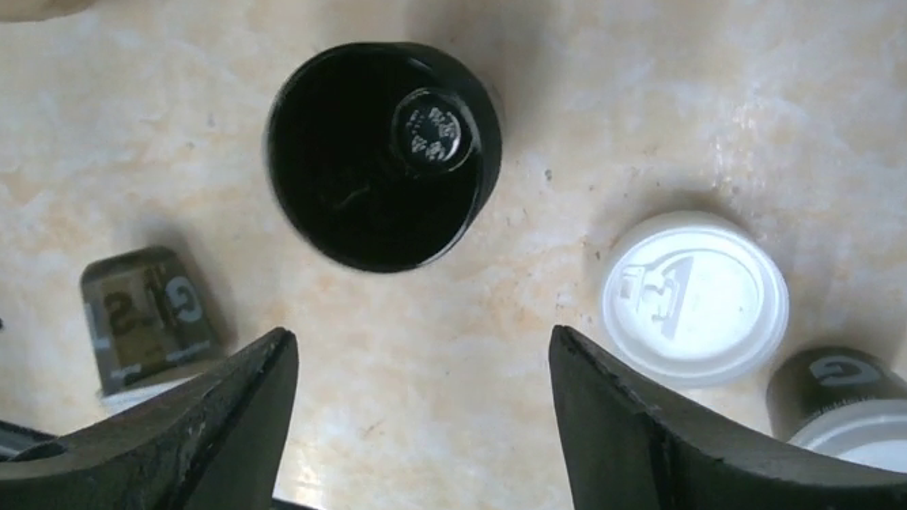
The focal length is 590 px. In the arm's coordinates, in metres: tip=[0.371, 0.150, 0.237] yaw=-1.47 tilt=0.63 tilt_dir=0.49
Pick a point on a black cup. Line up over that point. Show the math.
Black cup: at (828, 378)
Where the gripper would land: (525, 193)
Gap right in the image: about 0.161 m
Gap up in the image: about -0.077 m
Image right, in the arm's axes = (cos(yaw), sin(yaw)) = (cos(-1.47), sin(-1.47)) = (0.101, -0.995)
Image up, in the arm's axes = (-sin(yaw), cos(yaw)) = (0.995, 0.101)
Move = gap right * image right + gap up * image up = 0.161 * (0.101, -0.995) + (-0.077) * (0.995, 0.101) = (-0.060, -0.168) m
Target = tip + move = (0.371, 0.150) + (-0.060, -0.168) = (0.311, -0.018) m
Distance to move = sqrt((-0.060)^2 + (-0.168)^2) = 0.178 m
Lined up already (within 0.02 m)? 0.178 >= 0.02, so no
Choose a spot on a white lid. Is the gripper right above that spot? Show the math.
White lid: at (695, 294)
Where the gripper would land: (525, 193)
Gap right in the image: about 0.096 m
Gap up in the image: about -0.043 m
Image right, in the arm's axes = (cos(yaw), sin(yaw)) = (cos(-1.47), sin(-1.47)) = (0.101, -0.995)
Image up, in the arm's axes = (-sin(yaw), cos(yaw)) = (0.995, 0.101)
Move = gap right * image right + gap up * image up = 0.096 * (0.101, -0.995) + (-0.043) * (0.995, 0.101) = (-0.033, -0.100) m
Target = tip + move = (0.371, 0.150) + (-0.033, -0.100) = (0.338, 0.050) m
Distance to move = sqrt((-0.033)^2 + (-0.100)^2) = 0.105 m
Lined up (within 0.02 m)? 0.105 >= 0.02, so no
